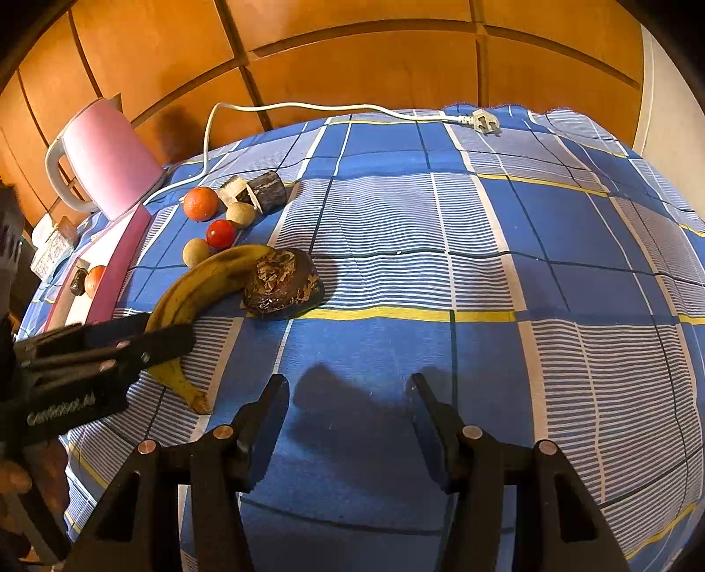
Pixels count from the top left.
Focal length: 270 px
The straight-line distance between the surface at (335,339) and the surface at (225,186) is 0.195 m.
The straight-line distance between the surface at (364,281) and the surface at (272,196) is 0.123 m.
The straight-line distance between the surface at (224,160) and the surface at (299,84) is 0.181 m.
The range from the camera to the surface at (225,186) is 0.227 m.
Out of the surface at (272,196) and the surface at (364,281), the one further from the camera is the surface at (272,196).
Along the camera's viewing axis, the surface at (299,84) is 0.332 m out.
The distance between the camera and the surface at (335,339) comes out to 0.143 m.
